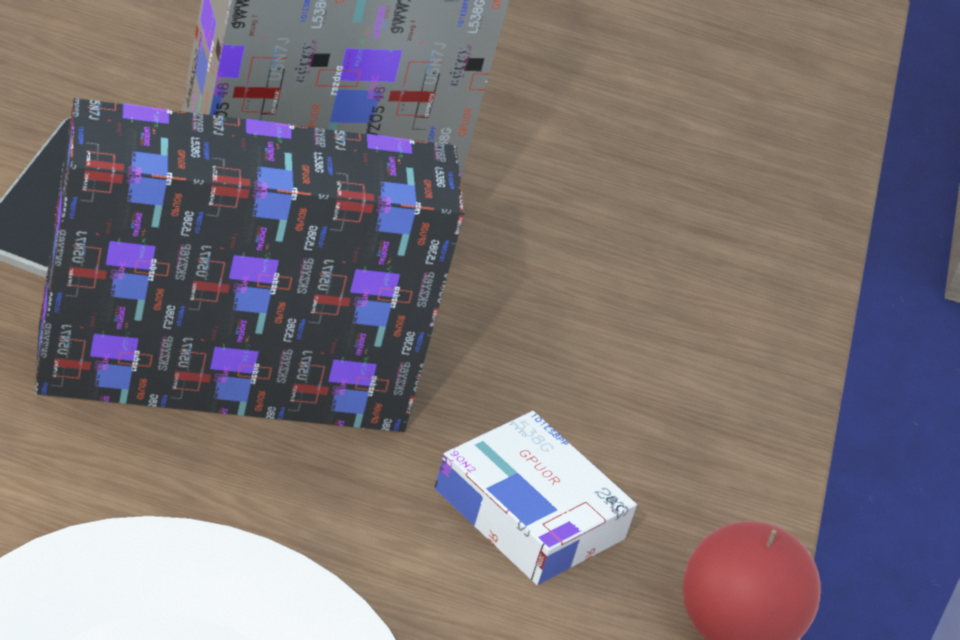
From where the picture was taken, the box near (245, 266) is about 5 feet away.
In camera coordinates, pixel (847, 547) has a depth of 9 feet.
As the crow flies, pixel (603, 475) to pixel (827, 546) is 4 feet.
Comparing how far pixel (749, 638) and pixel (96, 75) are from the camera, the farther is pixel (96, 75).
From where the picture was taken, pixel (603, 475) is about 5 feet away.
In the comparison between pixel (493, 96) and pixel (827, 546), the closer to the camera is pixel (493, 96).
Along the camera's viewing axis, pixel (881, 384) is 9 feet out.
